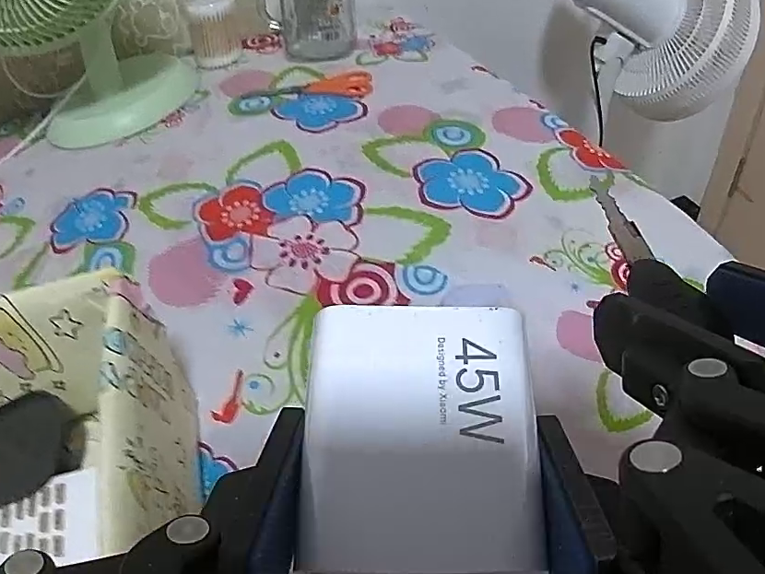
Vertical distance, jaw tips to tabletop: 12.1 cm
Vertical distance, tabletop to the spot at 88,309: 8.4 cm
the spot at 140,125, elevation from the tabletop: 0.0 cm
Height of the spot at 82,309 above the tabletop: 8.5 cm
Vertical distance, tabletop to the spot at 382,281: 0.0 cm
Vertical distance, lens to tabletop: 23.8 cm
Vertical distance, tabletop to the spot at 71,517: 4.5 cm
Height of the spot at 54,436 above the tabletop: 4.4 cm
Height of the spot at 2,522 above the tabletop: 3.9 cm
